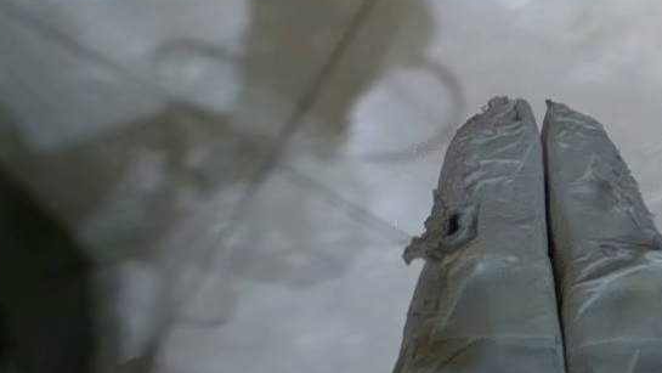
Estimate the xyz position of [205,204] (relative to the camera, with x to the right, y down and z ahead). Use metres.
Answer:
(-0.098, 0.014, 0.658)

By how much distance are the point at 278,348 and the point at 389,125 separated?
22.9 cm

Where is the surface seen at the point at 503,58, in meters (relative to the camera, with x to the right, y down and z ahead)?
(0.133, -0.099, 0.596)

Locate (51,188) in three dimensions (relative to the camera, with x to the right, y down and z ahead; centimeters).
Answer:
(-21.9, 0.2, 67.2)

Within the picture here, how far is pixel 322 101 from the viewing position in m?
0.616

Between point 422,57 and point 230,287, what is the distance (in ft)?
0.841

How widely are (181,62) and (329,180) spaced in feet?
0.470

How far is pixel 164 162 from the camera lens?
646mm

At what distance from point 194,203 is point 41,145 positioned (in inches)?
4.83

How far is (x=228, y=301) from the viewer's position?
69.7 centimetres

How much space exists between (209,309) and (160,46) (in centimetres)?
22.8

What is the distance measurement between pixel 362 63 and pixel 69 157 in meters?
0.242

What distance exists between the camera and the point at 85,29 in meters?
0.610

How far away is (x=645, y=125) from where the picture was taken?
23.85 inches

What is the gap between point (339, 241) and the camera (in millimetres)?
661

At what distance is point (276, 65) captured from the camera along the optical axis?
23.94 inches

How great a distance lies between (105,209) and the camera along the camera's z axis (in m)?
0.673

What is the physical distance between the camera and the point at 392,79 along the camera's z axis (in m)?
0.606
